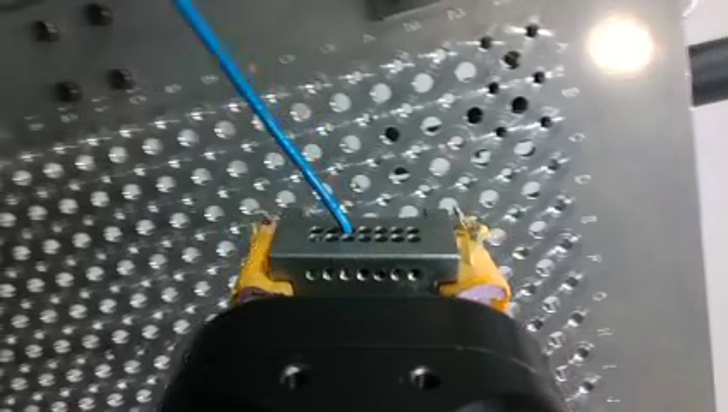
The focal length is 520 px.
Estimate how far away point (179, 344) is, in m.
0.294
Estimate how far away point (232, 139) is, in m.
0.261
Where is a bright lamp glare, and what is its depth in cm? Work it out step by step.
Pixel: (620, 45)
Edge pixels: (588, 44), (653, 44)
Apparent size = 653 − 588 = 65 px
Physical size ≈ 2.9 cm
Depth = focal length × physical size ÷ apparent size = 520 × 2.9 ÷ 65 = 23.2 cm
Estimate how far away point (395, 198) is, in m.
0.266
